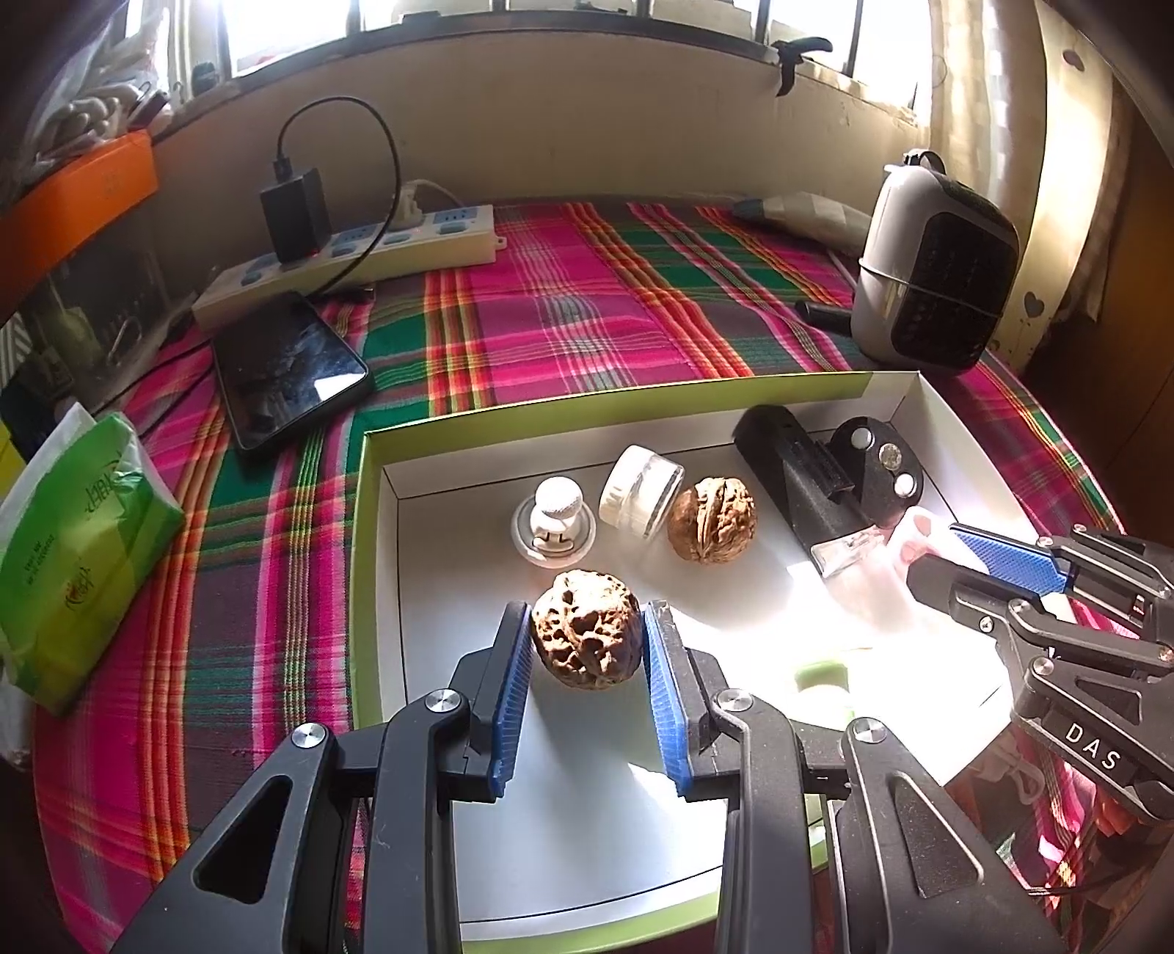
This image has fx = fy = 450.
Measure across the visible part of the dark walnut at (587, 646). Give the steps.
Physical size ≈ 3.1 cm
Opposite edges: (587, 571), (587, 688)
Apparent size = 688 − 571 = 117 px
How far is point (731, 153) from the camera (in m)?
0.38
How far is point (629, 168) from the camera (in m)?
0.38
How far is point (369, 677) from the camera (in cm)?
9.4
